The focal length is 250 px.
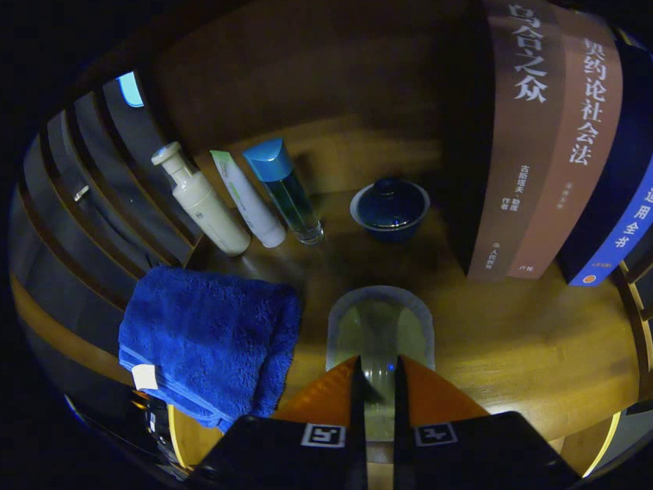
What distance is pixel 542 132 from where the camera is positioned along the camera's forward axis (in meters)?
0.077

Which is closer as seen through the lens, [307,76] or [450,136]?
[307,76]

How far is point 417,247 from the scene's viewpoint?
245mm

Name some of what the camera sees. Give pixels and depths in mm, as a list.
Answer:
- white tube [249, 199]: 250 mm
- folded blue towel [207, 341]: 174 mm
- cream pump bottle [204, 201]: 256 mm
- dark blue lidded bowl [390, 209]: 222 mm
- blue cap [268, 160]: 198 mm
- wooden counter [522, 345]: 142 mm

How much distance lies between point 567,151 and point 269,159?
0.682 feet

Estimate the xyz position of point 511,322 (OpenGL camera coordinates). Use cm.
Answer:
(14.9, -7.4, -16.0)

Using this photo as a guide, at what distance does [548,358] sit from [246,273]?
325 millimetres

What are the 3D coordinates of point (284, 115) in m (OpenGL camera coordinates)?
(-0.057, 0.168, -0.255)

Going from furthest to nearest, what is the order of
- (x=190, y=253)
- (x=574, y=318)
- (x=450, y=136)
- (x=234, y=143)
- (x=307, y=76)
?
(x=190, y=253) → (x=234, y=143) → (x=450, y=136) → (x=307, y=76) → (x=574, y=318)

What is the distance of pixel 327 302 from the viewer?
235 mm

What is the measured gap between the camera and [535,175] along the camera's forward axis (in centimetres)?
9.9

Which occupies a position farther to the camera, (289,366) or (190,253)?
(190,253)

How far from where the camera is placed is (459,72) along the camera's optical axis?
6.55 inches

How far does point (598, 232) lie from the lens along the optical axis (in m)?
0.104

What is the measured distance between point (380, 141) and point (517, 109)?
20.1 cm

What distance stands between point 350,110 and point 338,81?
0.139ft

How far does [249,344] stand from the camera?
0.167 metres

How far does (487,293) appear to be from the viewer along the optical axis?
18.5 centimetres
